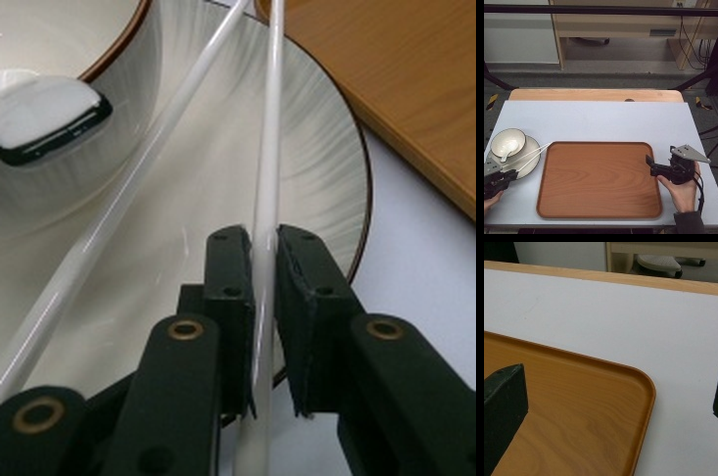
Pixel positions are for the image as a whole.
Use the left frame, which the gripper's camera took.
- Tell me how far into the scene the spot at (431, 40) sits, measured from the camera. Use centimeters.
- 19.9 centimeters
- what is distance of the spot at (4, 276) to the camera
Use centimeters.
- 13.6 centimeters
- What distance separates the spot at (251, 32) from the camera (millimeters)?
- 164 millimeters
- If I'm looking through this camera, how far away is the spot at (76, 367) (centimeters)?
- 11.4 centimeters
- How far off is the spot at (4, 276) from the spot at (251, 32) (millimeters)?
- 125 millimeters
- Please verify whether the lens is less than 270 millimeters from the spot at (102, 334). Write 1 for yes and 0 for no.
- 1
